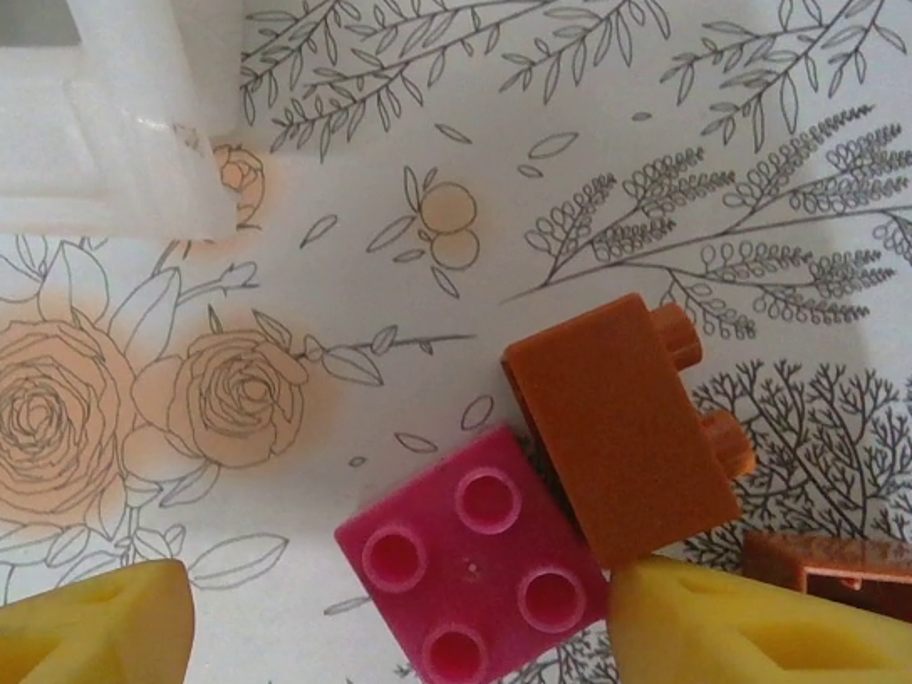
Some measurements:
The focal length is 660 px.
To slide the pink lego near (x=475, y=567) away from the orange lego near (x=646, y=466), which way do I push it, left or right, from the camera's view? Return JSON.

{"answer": "left"}

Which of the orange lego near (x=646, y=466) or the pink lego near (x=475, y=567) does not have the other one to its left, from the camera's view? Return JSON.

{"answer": "the pink lego"}

